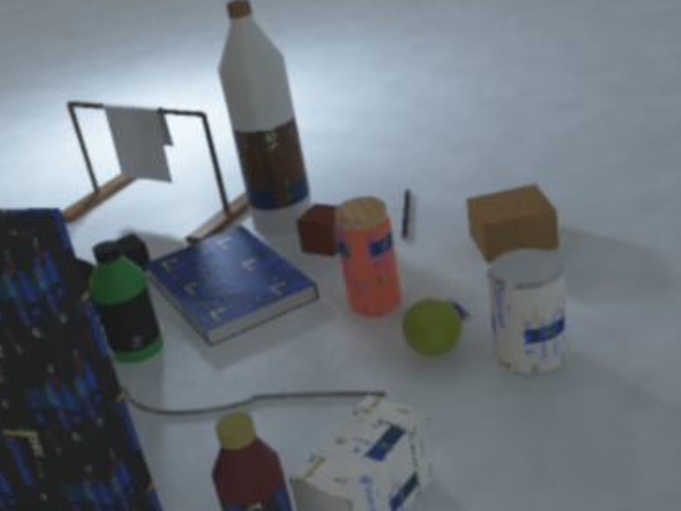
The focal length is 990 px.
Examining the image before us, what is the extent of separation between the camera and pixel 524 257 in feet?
3.242

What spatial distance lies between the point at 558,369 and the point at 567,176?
44.0cm

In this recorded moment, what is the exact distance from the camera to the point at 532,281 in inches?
37.28

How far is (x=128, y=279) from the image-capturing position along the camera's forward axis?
1096 mm

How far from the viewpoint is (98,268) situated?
1096 mm

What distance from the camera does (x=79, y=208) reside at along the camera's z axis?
4.971 feet

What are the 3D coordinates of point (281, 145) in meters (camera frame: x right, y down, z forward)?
(-0.077, -0.145, 1.296)

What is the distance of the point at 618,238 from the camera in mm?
1205

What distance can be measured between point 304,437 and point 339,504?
18.6 cm

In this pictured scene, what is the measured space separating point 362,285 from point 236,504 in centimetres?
39.3

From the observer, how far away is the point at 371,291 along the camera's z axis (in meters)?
1.115

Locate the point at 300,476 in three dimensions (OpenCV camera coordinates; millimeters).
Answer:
(-33, 183, 812)

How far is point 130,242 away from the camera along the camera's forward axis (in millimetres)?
1324

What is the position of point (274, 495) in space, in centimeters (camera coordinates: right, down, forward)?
(-5.3, 19.0, 77.8)

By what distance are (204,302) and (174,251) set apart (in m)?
0.154

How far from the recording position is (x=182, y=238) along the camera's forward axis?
1.395 metres
